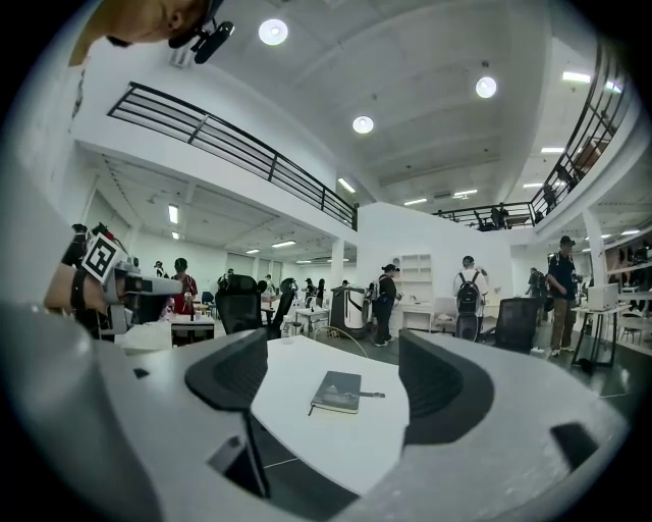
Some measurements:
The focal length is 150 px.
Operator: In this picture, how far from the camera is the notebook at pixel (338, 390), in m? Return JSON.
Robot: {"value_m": 0.425}
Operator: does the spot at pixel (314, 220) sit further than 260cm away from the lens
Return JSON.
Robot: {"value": true}
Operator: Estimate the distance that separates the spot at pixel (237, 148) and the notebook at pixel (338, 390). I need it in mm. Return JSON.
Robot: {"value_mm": 3449}
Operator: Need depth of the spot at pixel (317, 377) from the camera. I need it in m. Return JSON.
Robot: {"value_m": 0.525}
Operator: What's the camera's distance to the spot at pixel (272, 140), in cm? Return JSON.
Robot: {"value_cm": 291.2}
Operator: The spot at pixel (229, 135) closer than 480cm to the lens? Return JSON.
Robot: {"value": true}
